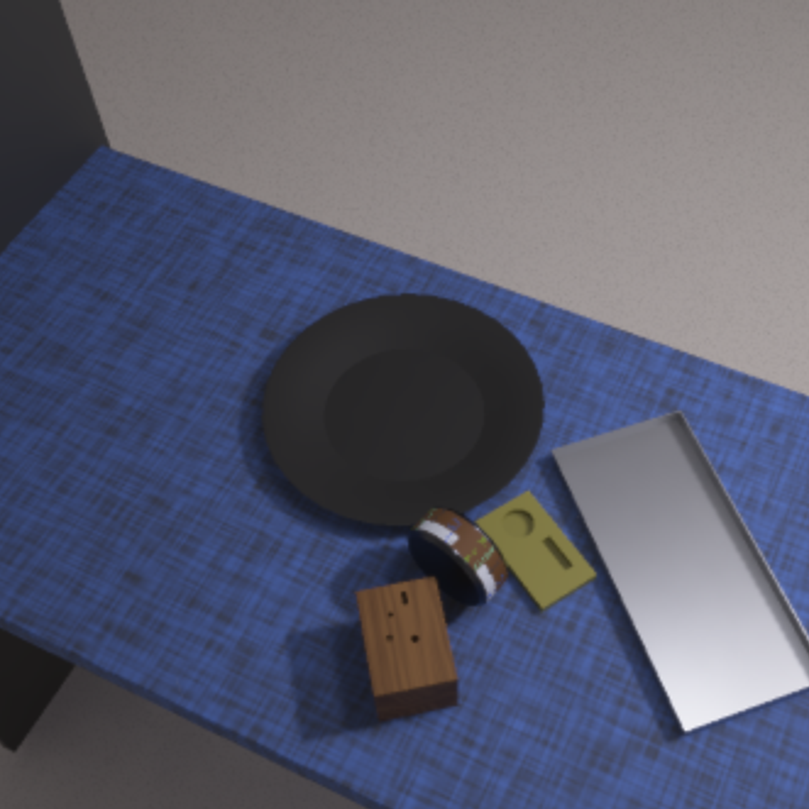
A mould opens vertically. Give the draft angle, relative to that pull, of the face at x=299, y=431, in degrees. 71
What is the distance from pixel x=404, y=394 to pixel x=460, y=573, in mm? 230
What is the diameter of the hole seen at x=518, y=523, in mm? 28
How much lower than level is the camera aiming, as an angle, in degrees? 55
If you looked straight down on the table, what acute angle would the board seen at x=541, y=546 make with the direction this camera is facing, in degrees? 28
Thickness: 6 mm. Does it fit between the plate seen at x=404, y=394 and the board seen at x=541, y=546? Yes
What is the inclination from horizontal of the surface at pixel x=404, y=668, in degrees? 0
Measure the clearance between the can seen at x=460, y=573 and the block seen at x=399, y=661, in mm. 12
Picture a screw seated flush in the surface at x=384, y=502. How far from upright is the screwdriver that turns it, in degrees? 19
